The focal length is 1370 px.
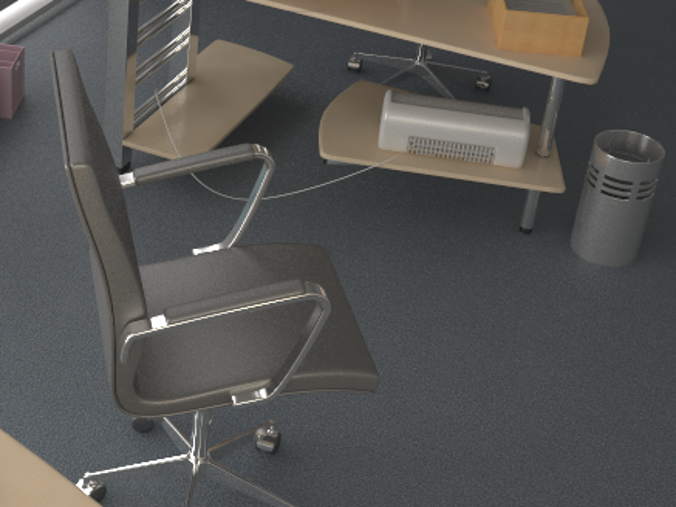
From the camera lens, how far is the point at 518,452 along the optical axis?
11.6 ft

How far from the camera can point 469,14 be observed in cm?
397

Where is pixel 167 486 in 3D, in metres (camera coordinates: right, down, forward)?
(-0.40, 0.55, 3.25)

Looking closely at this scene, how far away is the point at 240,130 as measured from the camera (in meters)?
4.77

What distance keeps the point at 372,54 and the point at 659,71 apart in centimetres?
121

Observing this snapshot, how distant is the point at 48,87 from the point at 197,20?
64cm

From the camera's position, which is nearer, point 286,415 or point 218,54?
point 286,415

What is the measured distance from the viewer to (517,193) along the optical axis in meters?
4.62

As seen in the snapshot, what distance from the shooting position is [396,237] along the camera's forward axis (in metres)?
4.30

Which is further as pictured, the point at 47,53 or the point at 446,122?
the point at 47,53

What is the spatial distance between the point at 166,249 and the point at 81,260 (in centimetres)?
26

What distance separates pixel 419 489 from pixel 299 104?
1997 mm

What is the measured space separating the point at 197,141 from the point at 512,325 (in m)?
1.17

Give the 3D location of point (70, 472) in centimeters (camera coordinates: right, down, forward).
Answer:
(-64, 52, 325)

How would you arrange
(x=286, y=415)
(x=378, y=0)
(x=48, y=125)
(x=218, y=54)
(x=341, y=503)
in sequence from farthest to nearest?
(x=218, y=54), (x=48, y=125), (x=378, y=0), (x=286, y=415), (x=341, y=503)

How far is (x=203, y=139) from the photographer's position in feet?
14.4

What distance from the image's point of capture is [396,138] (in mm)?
4127

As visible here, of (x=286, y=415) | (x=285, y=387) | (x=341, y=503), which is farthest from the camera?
(x=286, y=415)

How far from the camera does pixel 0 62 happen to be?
181 inches

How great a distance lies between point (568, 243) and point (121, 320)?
2.12 m

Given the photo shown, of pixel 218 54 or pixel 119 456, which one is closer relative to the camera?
pixel 119 456

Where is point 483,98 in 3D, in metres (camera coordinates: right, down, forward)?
(0.54, -0.59, 5.20)

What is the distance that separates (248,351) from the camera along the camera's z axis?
2.85m
